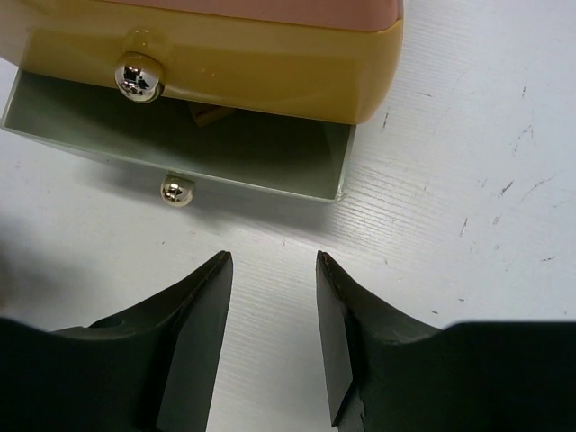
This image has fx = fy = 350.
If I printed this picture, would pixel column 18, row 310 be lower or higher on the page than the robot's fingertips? Lower.
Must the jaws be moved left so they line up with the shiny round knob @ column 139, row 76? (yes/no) Yes.
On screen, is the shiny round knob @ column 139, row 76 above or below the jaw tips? Above.
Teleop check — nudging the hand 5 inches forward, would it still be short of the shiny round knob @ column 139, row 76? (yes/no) No.
